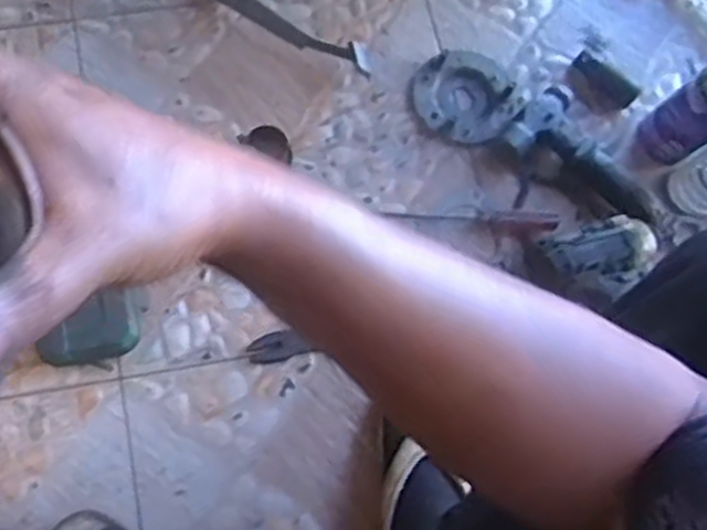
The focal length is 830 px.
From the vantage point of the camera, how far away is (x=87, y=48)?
86.6cm

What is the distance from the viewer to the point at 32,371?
78.0 centimetres

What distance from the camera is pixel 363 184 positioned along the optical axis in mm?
871

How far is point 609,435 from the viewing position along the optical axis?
1.126 ft

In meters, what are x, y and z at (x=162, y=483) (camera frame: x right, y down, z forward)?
(-0.180, 0.201, 0.766)

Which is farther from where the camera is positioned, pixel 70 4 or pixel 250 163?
pixel 70 4

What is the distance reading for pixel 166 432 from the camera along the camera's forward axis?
0.796 meters

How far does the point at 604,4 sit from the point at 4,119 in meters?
0.910

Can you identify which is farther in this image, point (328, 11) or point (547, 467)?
point (328, 11)

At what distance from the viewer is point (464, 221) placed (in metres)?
0.889

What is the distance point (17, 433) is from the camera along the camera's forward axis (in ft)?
2.477

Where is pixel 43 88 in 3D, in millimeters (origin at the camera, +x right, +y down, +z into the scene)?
(-101, -58, 254)

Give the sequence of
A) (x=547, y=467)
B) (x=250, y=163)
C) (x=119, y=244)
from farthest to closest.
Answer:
(x=547, y=467)
(x=250, y=163)
(x=119, y=244)

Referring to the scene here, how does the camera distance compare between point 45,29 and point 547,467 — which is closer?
point 547,467

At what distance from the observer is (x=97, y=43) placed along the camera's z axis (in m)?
0.871

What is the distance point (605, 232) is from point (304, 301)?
1.950 feet

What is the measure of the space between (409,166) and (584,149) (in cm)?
18.8

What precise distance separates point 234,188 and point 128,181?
0.137 ft

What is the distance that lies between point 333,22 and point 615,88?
0.322m

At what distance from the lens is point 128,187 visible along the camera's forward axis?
0.834ft

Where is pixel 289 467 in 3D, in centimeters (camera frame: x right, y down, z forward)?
(-6.6, 19.5, 81.8)

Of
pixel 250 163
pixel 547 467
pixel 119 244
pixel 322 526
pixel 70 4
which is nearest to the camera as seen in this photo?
pixel 119 244

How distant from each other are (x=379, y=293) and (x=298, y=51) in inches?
25.30
